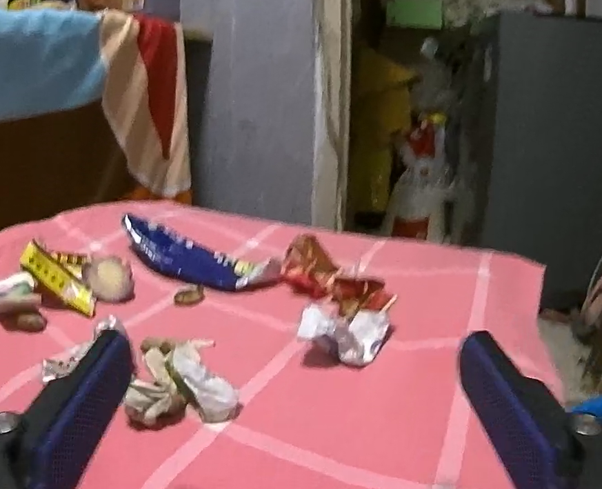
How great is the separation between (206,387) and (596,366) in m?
1.03

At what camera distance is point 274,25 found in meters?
0.69

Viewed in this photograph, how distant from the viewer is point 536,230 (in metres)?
1.03

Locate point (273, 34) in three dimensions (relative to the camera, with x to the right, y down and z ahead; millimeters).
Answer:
(-49, -378, 702)

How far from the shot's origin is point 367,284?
0.28 m

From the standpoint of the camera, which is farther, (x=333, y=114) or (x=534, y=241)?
(x=534, y=241)

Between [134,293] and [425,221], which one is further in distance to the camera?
[425,221]

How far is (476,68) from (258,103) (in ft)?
2.61

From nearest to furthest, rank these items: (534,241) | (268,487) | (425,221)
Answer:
(268,487)
(534,241)
(425,221)

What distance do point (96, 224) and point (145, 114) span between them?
25.6cm

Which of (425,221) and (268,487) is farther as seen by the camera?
(425,221)

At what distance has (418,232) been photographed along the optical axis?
5.431 feet

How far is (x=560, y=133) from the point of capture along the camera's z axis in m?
0.92

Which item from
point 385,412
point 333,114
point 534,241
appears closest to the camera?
point 385,412

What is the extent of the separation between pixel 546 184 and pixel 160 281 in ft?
3.34

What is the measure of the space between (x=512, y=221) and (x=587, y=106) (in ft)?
1.25

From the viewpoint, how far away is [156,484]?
0.15 m

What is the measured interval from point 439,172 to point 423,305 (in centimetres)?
141.4

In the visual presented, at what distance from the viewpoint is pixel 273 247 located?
1.303 ft

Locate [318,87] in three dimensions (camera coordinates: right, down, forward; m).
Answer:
(0.032, -0.280, 0.722)

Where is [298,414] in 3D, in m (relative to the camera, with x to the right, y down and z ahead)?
(-0.001, 0.083, 0.197)

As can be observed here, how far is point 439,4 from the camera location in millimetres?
1537

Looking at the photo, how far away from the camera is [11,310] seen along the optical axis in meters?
0.24
